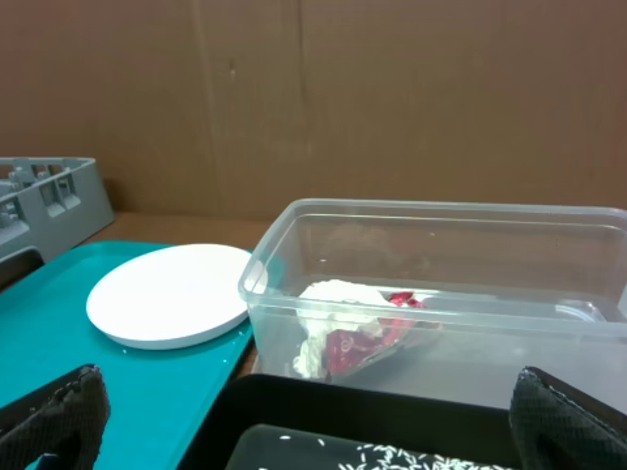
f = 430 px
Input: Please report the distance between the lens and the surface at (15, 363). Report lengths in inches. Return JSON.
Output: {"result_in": 15.0}
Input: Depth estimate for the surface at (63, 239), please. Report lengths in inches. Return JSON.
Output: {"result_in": 23.3}
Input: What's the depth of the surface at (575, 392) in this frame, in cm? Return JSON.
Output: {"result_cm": 7.9}
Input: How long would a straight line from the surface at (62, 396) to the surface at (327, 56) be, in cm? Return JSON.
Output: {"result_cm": 54.1}
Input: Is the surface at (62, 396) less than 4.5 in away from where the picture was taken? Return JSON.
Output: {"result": true}
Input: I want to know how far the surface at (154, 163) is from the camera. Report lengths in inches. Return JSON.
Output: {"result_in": 26.8}
